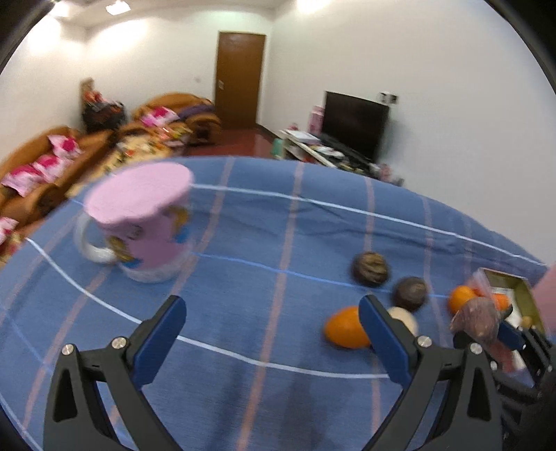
Input: How far away from the viewer does the surface at <175, 269> sit? (Unit: inches) Round it. Leave out the unit.
Output: 7
Input: How far away from the viewer does the surface at <167, 138> sit? (Unit: inches) Round it. Leave out the unit.
Output: 59
Input: How far away from the viewer does the surface at <209, 403> sit? (Unit: inches) Round it. Leave out the unit.
Output: 4
Input: How far away from the viewer does the surface at <169, 228> sit? (Unit: inches) Round it. Leave out the unit.
Output: 6
